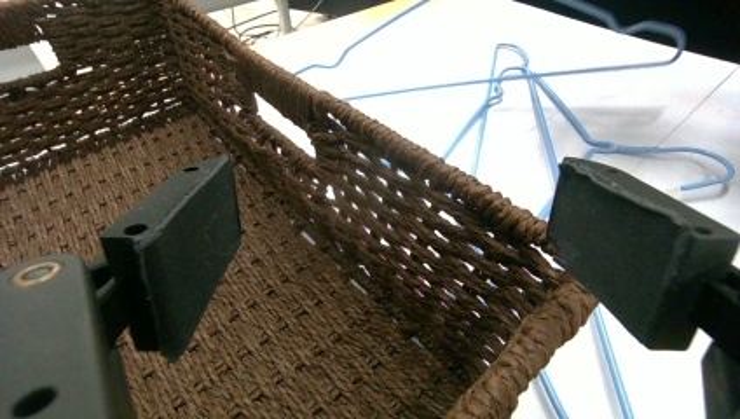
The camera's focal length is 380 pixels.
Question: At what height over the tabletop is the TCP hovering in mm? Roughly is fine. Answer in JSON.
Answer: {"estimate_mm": 138}

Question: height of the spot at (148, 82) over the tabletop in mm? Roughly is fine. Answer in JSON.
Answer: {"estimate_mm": 42}

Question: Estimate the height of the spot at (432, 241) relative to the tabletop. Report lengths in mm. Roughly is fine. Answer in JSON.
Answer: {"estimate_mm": 83}

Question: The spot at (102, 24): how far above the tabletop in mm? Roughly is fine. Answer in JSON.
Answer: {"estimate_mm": 97}

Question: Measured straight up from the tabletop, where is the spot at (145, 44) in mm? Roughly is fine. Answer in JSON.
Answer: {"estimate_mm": 75}

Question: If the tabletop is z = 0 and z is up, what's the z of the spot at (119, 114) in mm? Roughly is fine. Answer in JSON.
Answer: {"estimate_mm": 23}

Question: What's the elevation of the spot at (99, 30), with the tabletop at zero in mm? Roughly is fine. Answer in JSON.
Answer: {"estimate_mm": 94}

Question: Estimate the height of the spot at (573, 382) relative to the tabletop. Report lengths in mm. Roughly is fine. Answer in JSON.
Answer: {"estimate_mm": 0}

